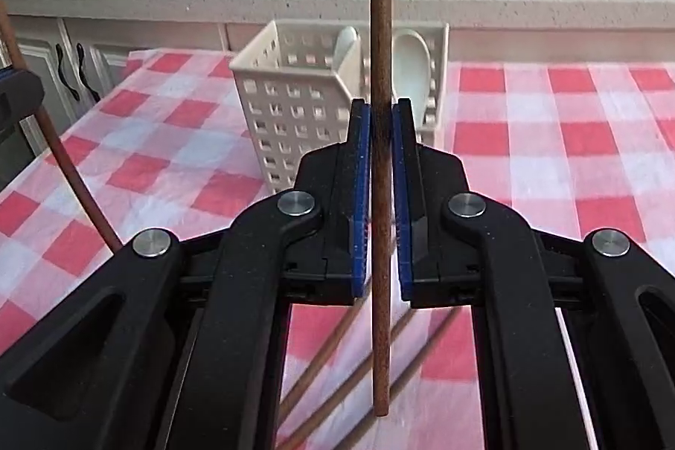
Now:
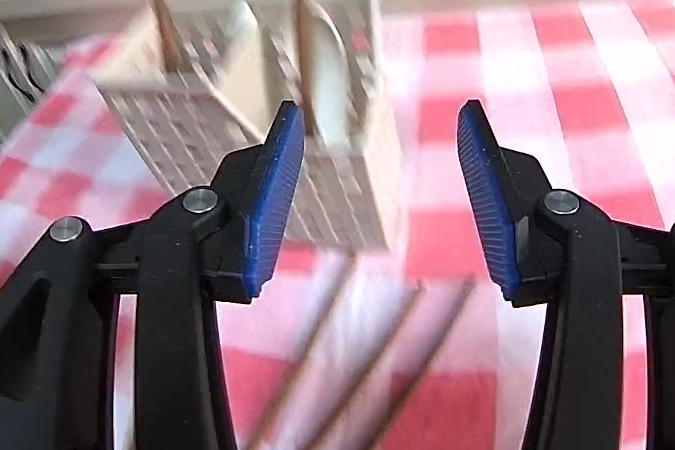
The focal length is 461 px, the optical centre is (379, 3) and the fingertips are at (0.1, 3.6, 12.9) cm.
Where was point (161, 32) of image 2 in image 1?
[278, 34]
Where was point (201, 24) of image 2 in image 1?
[307, 37]
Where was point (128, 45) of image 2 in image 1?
[254, 39]
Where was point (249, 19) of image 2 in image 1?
[354, 39]
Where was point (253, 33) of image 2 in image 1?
[356, 51]
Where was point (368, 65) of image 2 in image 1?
[436, 86]
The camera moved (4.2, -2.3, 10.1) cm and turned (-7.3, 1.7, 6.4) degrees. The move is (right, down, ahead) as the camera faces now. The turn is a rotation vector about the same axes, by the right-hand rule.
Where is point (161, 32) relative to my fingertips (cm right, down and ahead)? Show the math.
In image 1: (278, 34)
Lens distortion: too large to triangulate
Depth by eye ≈ 26.9 cm
Right of the camera ≈ -13.8 cm
Down from the camera ≈ 1.9 cm
From the fingertips = (right, down, depth) - fingertips = (-13.8, 1.9, 26.9) - (0.1, 3.6, 12.9) = (-13.9, -1.7, 14.0) cm
If I closed now, would that point be between the fingertips? no
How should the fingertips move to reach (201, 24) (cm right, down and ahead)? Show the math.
In image 1: (307, 37)
Lens distortion: too large to triangulate
Depth by eye ≈ 27.8 cm
Right of the camera ≈ -11.4 cm
Down from the camera ≈ 1.3 cm
From the fingertips = (right, down, depth) - fingertips = (-11.4, 1.3, 27.8) - (0.1, 3.6, 12.9) = (-11.5, -2.3, 14.9) cm
If I closed now, would that point be between the fingertips? no
